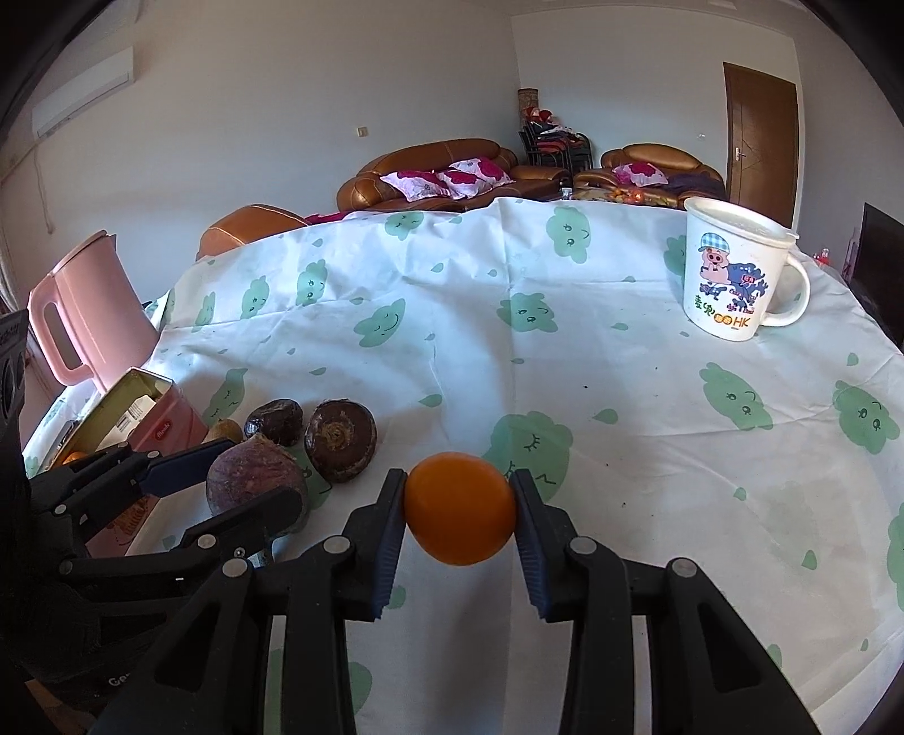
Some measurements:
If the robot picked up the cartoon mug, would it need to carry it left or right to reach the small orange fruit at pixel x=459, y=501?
left

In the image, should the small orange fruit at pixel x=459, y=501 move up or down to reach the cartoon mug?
up

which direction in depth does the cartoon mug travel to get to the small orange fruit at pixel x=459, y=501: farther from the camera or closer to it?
closer

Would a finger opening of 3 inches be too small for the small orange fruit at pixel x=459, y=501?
nope

